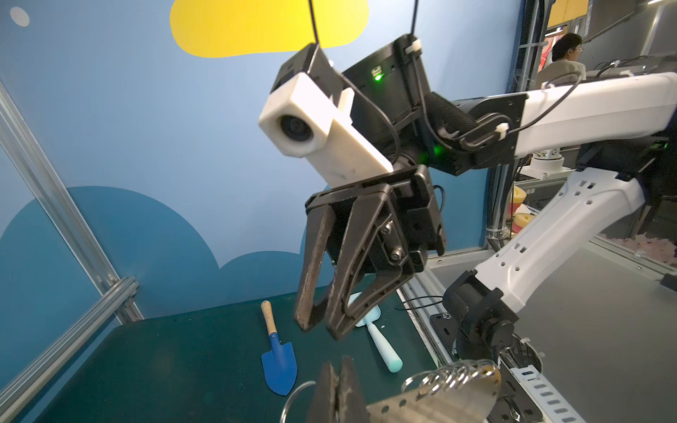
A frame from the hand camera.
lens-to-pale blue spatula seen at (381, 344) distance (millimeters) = 436
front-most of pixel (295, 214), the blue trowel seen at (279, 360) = blue trowel seen at (279, 360)
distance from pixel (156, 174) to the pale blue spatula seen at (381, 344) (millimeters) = 564
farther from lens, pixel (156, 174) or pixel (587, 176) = pixel (156, 174)
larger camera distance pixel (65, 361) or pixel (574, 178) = pixel (65, 361)
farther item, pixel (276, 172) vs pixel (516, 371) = pixel (276, 172)
